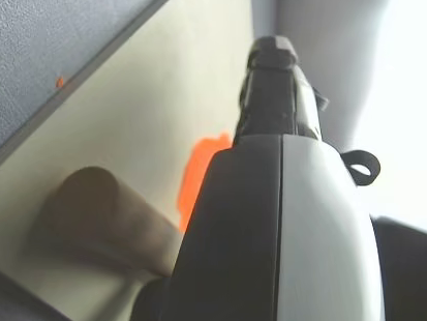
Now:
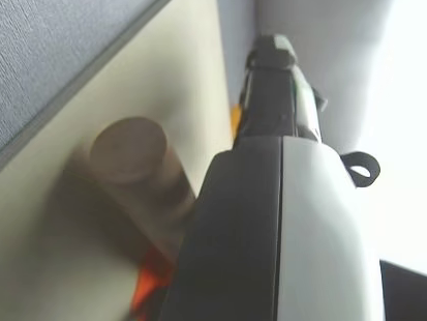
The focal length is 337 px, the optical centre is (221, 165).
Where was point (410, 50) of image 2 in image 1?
[413, 12]
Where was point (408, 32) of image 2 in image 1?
out of view
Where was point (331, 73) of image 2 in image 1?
[342, 34]
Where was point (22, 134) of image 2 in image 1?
[121, 36]
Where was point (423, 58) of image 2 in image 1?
[424, 20]
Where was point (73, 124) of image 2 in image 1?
[151, 36]
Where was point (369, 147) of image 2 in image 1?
[376, 106]
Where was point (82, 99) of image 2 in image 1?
[157, 19]
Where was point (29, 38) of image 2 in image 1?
out of view
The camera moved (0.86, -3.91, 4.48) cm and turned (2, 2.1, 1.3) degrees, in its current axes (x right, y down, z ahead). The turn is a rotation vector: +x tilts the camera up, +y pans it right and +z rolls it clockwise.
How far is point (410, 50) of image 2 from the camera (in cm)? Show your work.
Match in image 1: (413, 12)
Lens distortion: too large to triangulate
Estimated depth ~ 25.7 cm
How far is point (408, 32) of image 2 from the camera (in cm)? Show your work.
Match in image 1: out of view, so can't triangulate
Estimated depth ~ 24.8 cm
